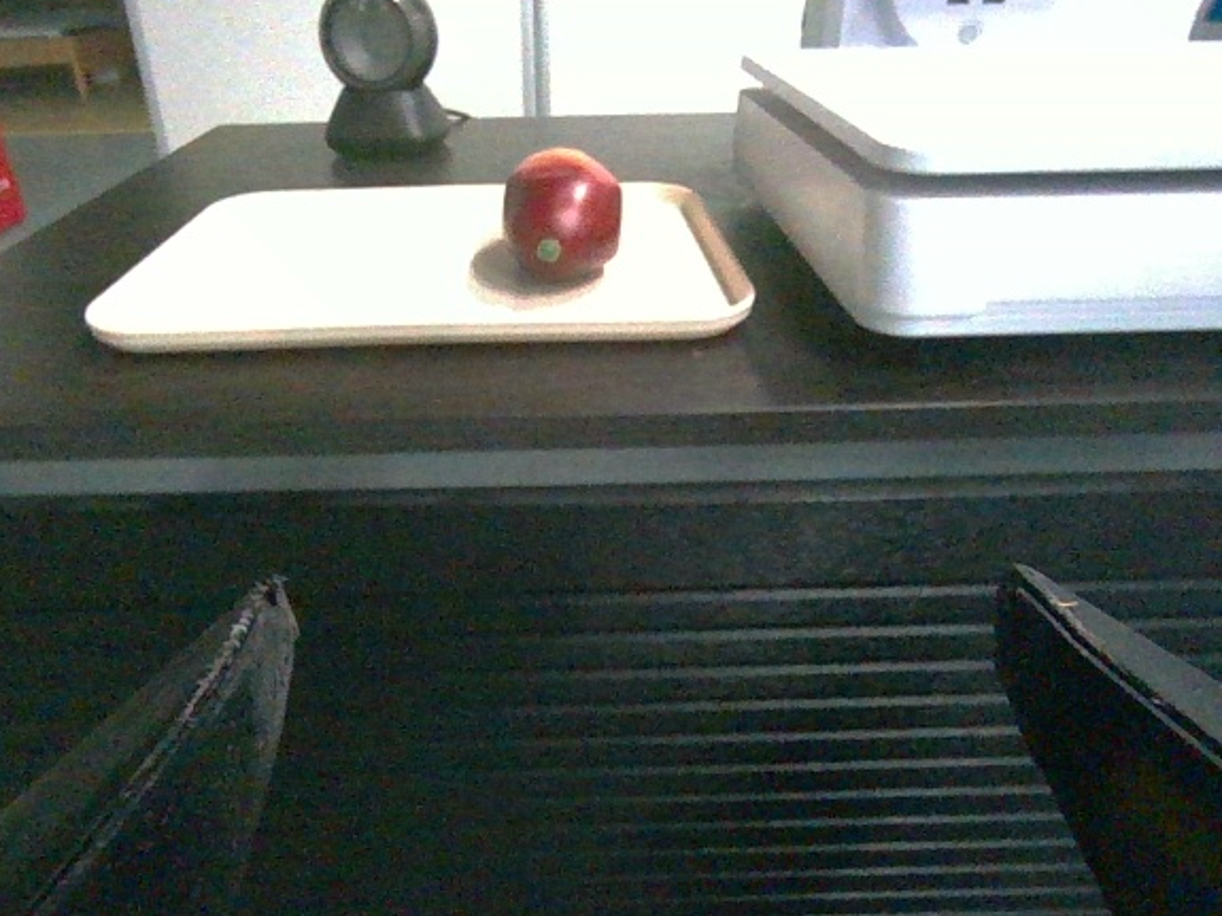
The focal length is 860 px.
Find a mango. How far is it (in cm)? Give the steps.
Pixel: (562, 215)
Opposite edges: (504, 215), (621, 215)
Size in pixels = 621 - 504 = 117 px
Physical size ≈ 5.7 cm
Depth = focal length × physical size / size in pixels = 860 × 5.7 / 117 = 41.9 cm
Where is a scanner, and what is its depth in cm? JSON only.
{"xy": [383, 58], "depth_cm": 67.9}
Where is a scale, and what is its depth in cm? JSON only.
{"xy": [989, 219], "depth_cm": 30.8}
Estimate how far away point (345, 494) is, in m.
0.34
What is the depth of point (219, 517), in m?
0.34
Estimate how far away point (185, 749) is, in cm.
7.7
